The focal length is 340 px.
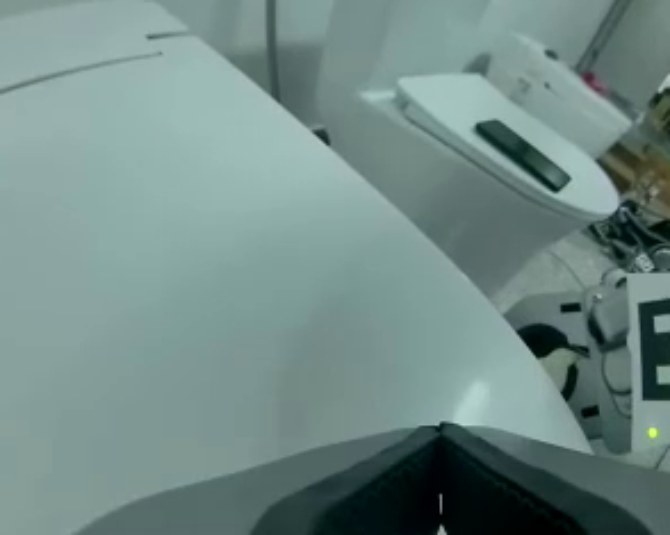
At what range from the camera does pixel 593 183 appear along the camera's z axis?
506 mm

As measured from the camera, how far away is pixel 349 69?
55.9 centimetres

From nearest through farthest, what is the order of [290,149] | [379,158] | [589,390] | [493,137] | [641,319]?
[641,319] → [589,390] → [290,149] → [493,137] → [379,158]

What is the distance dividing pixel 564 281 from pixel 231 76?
110.3 cm

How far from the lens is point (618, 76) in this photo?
2602 mm

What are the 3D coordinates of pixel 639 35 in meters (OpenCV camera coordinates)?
(2.971, -2.480, 2.236)

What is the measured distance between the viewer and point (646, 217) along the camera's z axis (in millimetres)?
1188

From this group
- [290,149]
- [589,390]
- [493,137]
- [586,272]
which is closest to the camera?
[589,390]

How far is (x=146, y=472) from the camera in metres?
0.12

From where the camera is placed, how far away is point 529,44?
1.08 m

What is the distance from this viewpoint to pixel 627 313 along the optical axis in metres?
0.14

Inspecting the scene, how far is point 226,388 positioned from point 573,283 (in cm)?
116.7

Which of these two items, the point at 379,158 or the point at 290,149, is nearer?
the point at 290,149

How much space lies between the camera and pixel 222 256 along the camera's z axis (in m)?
0.18

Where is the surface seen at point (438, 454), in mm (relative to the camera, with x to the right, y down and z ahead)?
(29, 56, 93)

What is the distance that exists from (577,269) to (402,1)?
103.3 centimetres

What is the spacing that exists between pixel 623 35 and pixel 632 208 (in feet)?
9.51

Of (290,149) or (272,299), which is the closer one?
(272,299)

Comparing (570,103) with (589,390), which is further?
(570,103)

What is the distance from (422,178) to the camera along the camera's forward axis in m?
0.56

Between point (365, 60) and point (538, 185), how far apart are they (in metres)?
0.35

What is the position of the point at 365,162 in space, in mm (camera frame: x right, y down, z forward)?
(54, -199, 642)

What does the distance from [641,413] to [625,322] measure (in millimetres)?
52
